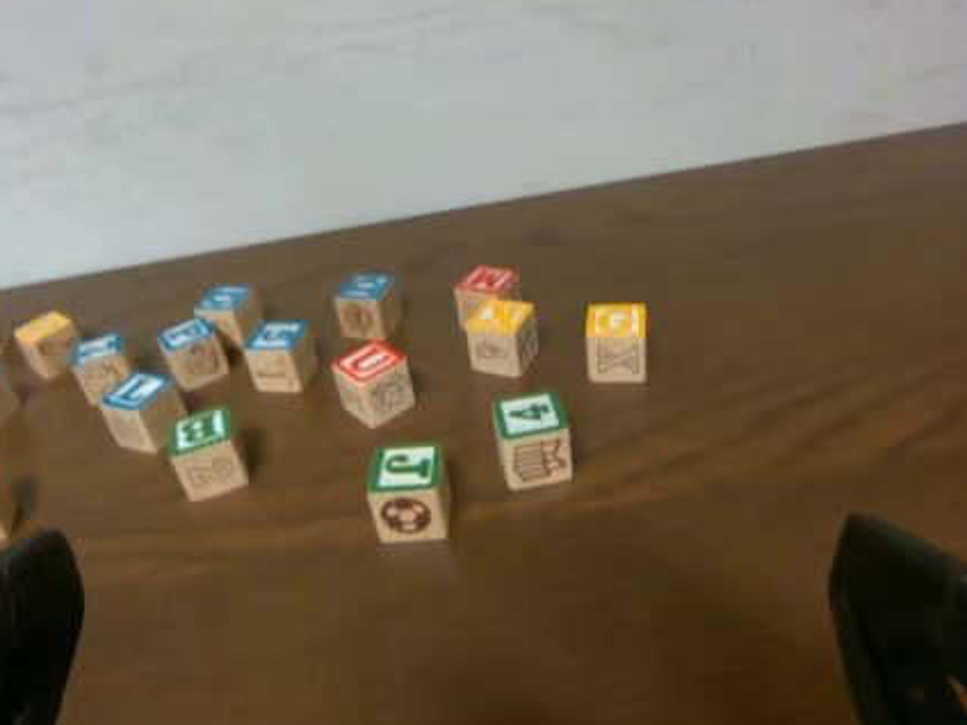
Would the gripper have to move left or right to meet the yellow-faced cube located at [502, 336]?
Right
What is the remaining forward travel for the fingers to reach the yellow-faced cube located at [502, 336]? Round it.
29 centimetres
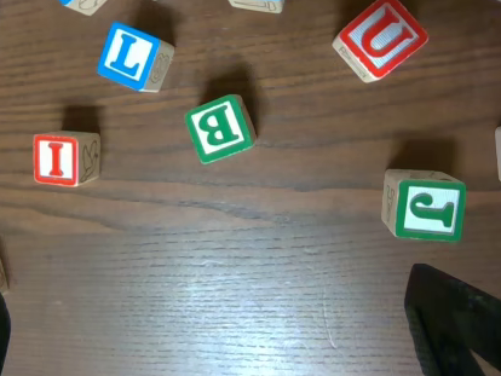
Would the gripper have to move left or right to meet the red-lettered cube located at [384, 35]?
Right
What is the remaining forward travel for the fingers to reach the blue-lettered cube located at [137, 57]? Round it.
15 centimetres
